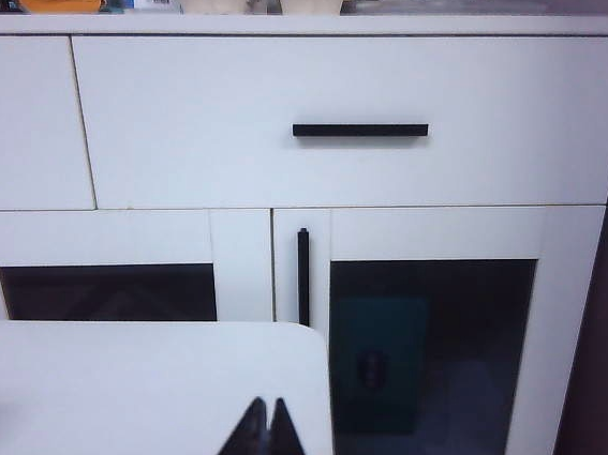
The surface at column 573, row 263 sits 60.7 cm from the camera.
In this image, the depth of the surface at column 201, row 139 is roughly 54.3 cm.
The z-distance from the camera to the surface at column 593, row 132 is 54.7 cm.
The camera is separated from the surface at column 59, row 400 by 44.1 cm.
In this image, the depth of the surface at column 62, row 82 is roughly 51.8 cm.
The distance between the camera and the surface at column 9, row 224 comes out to 57.6 cm.
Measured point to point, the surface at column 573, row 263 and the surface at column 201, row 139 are 47.7 cm apart.
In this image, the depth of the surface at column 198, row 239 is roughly 58.7 cm.
